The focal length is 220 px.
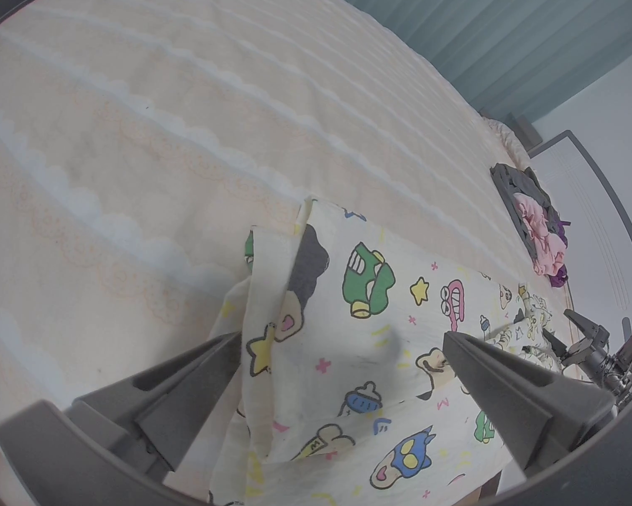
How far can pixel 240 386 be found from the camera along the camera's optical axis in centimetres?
9.3

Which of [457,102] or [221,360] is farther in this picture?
[457,102]

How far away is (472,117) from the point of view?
65.7 centimetres

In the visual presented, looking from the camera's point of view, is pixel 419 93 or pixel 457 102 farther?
pixel 457 102

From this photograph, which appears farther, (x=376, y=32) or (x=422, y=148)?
(x=376, y=32)

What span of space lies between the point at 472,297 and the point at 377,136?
20.8 centimetres

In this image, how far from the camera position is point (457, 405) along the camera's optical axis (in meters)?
0.128

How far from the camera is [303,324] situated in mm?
107

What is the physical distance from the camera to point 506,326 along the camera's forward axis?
219mm

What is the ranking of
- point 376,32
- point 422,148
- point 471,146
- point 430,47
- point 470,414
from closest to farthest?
point 470,414 < point 422,148 < point 471,146 < point 376,32 < point 430,47

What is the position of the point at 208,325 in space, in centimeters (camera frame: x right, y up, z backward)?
(-5.1, -3.5, -9.7)

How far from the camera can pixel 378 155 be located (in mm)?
208

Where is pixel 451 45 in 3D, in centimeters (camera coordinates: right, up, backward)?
(77.8, 122.3, -77.9)

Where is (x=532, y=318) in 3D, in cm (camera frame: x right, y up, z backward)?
(32.1, -11.1, -22.9)

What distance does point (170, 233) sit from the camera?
0.335 ft

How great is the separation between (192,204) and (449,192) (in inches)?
11.71

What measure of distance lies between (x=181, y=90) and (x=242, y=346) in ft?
0.595

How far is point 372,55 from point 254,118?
1.330 ft

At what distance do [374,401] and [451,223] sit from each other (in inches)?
8.57

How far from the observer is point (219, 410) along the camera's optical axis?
3.31 inches

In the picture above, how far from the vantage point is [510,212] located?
413 millimetres

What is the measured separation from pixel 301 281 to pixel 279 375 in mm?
47

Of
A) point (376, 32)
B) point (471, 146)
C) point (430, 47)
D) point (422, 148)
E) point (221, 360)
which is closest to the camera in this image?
point (221, 360)
